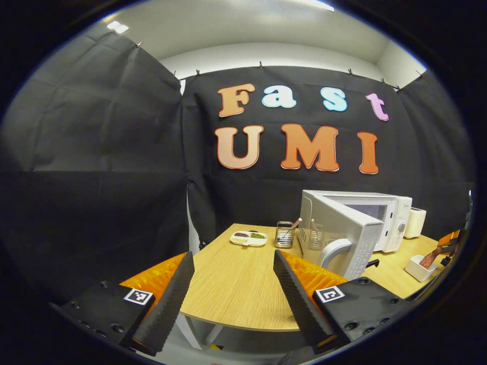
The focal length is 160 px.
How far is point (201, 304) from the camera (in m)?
0.258
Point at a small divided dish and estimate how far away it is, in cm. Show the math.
Position in the image: (249, 238)
Edge pixels: (230, 236), (267, 240)
Apparent size = √((267 − 230)² + (240 − 236)²) = 37 px
Actual size ≈ 16.6 cm
Depth = focal length × actual size / apparent size = 160 × 16.6 / 37 = 71.8 cm
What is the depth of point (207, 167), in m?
1.178
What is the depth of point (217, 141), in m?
1.089
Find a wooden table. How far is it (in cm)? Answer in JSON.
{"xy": [230, 289], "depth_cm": 32.8}
